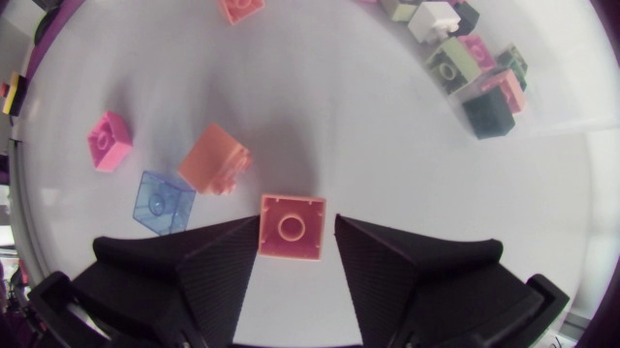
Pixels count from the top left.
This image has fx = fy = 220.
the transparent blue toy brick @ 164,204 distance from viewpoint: 10.5 centimeters.
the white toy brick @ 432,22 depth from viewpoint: 10.8 centimeters.
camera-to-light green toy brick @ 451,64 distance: 11.3 centimeters.
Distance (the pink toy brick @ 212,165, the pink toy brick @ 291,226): 5.0 centimeters.
